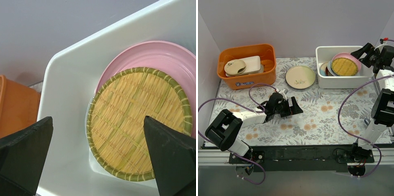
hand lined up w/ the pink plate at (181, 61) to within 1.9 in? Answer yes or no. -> no
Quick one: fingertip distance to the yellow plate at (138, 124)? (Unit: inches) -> 5.0 in
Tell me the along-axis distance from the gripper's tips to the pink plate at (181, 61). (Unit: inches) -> 4.1 in
